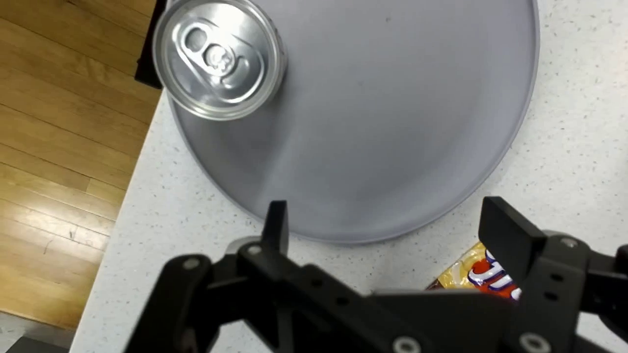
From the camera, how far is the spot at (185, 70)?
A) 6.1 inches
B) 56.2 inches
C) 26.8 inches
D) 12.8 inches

A

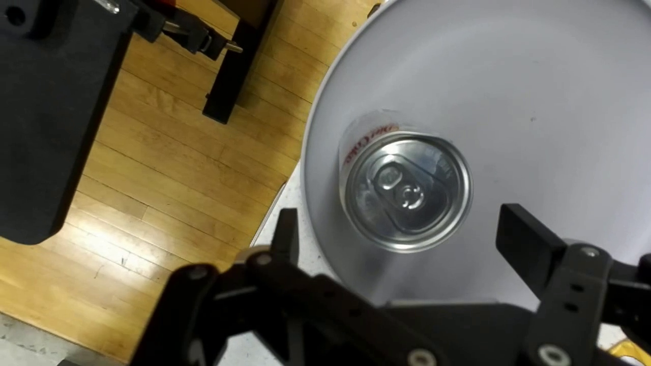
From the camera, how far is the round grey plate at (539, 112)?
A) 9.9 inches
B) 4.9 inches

A

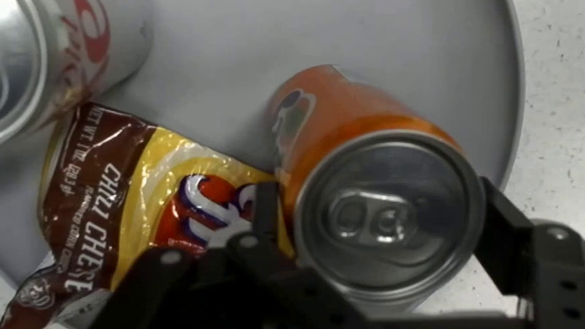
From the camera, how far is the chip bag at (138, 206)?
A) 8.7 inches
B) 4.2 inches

A

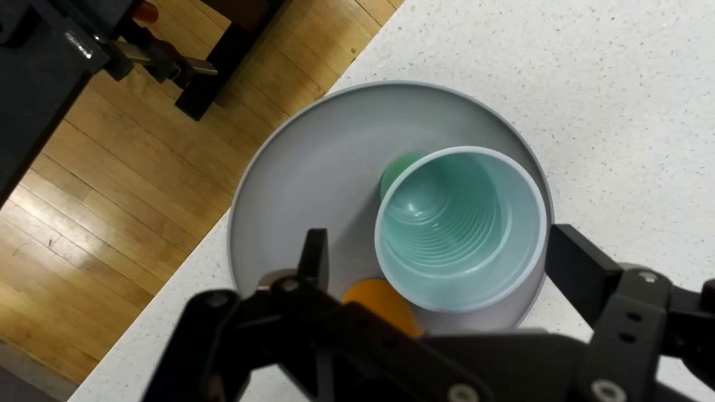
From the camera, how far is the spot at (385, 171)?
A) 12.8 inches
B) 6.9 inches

A

